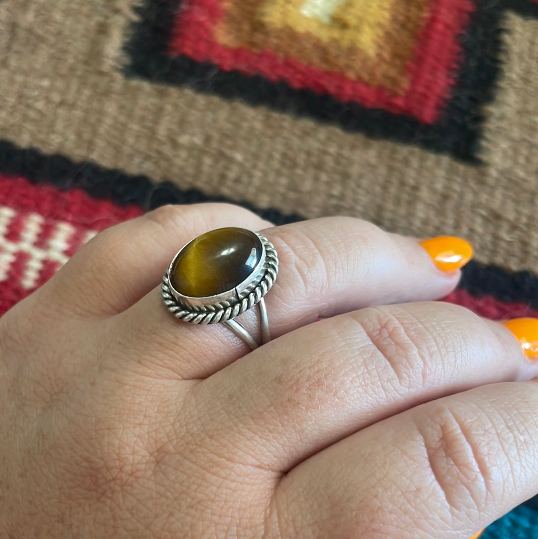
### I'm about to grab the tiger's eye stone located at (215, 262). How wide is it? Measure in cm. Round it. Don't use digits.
one centimetre

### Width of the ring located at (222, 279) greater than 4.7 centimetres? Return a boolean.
false

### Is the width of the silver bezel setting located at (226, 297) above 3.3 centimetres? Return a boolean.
false

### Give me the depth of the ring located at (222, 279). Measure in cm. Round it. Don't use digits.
fifteen centimetres

